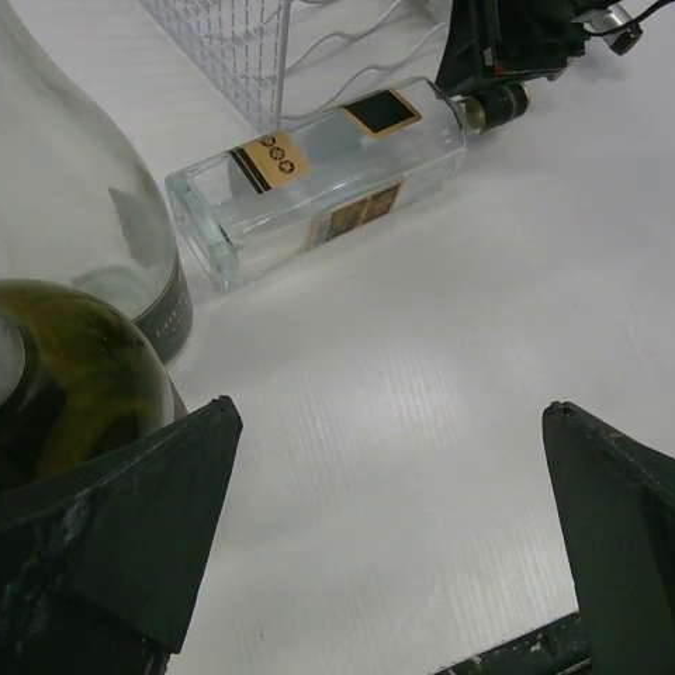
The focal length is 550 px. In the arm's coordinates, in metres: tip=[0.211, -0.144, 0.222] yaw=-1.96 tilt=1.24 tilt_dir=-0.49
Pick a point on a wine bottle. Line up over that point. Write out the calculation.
Wine bottle: at (63, 207)
Where the gripper would land: (309, 486)
Error right in the picture: about -0.102 m
Error up in the picture: about 0.069 m
Picture right, in the arm's axes = (cos(yaw), sin(yaw)) = (cos(-1.96), sin(-1.96)) = (-0.379, -0.925)
Picture up, in the arm's axes = (-sin(yaw), cos(yaw)) = (0.925, -0.379)
Move = error right * picture right + error up * picture up = -0.102 * (-0.379, -0.925) + 0.069 * (0.925, -0.379) = (0.102, 0.068) m
Target = tip + move = (0.211, -0.144) + (0.102, 0.068) = (0.313, -0.076) m
Length of the move = sqrt(0.102^2 + 0.068^2) = 0.123 m
Lined up before the move (within 0.02 m)? 0.123 >= 0.02, so no
